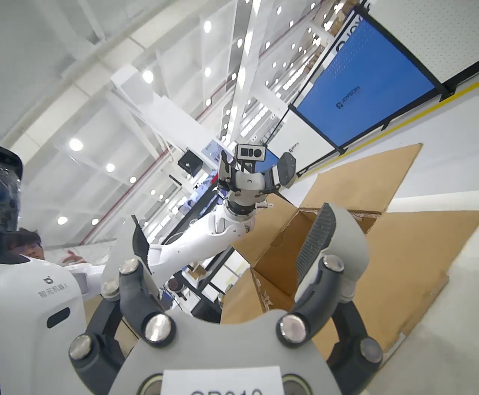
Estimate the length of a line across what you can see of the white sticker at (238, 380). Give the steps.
Actual span ~ 3.5 cm
Edges: (162, 380), (281, 380)
Apparent span = 281 - 162 = 119 px
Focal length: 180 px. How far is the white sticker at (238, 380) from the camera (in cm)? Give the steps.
Depth = focal length * actual span / apparent span = 180 * 3.5 / 119 = 5.3 cm
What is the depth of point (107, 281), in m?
0.082
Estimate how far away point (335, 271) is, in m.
0.072
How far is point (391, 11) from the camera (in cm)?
132.4
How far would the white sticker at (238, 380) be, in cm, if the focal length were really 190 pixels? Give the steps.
Depth = focal length * actual span / apparent span = 190 * 3.5 / 119 = 5.6 cm
